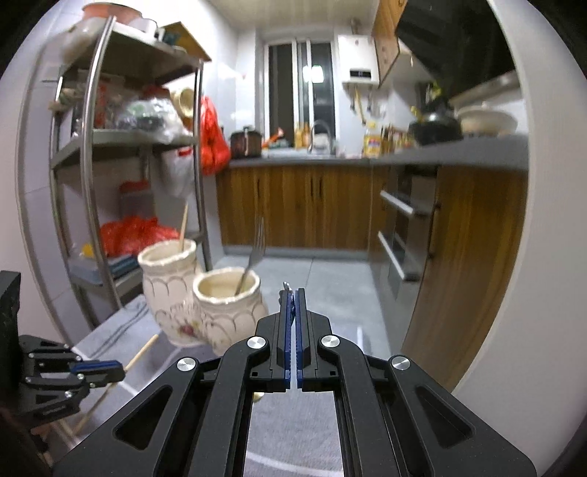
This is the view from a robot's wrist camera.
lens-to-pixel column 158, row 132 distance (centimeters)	58
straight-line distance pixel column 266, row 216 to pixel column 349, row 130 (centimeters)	114
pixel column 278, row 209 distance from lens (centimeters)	170
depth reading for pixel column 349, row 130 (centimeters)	191
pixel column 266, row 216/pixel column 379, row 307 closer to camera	pixel column 379, row 307
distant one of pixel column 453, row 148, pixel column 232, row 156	pixel column 232, row 156
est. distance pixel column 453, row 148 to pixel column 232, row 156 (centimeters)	169
